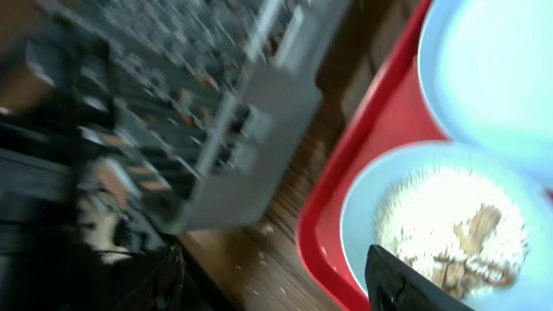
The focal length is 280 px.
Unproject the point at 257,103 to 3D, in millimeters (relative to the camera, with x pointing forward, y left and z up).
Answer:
(224, 13, 41)

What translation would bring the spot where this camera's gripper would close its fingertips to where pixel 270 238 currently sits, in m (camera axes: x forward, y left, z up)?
(0.204, 0.003, -0.055)

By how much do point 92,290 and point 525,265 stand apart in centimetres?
32.9

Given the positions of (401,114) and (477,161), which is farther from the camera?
(401,114)

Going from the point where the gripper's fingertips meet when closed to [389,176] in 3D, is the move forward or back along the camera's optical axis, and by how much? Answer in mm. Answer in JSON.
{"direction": "forward", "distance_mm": 125}

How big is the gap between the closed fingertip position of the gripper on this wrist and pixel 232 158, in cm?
15.2

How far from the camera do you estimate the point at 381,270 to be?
3.21 inches

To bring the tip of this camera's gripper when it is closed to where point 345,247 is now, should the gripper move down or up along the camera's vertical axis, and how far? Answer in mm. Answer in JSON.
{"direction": "down", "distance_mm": 39}

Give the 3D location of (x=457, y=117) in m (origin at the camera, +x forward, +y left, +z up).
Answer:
(0.204, -0.134, 0.027)

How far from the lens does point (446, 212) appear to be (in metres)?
0.20

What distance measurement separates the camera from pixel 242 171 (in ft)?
0.82

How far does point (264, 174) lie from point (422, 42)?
0.562 feet

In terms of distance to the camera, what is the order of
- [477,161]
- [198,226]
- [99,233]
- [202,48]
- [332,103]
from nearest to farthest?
[477,161] → [198,226] → [332,103] → [202,48] → [99,233]

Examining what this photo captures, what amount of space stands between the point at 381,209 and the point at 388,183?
0.02 m

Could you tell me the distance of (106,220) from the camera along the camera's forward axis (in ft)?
1.53

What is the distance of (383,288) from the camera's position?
80 mm

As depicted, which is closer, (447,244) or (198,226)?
(447,244)

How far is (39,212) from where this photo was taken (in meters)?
0.18

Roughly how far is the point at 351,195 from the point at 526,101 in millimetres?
133

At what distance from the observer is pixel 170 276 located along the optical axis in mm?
84

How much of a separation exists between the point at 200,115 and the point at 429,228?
0.27 meters

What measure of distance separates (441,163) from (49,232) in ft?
0.94

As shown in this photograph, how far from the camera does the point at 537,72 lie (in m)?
0.18

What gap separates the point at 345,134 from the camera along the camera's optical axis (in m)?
0.26

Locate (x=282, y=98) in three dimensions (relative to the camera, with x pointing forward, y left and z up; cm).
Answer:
(24.1, -0.8, 4.8)

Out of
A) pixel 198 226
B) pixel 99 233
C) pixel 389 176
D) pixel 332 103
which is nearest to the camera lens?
pixel 389 176

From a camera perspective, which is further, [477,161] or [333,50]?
[333,50]
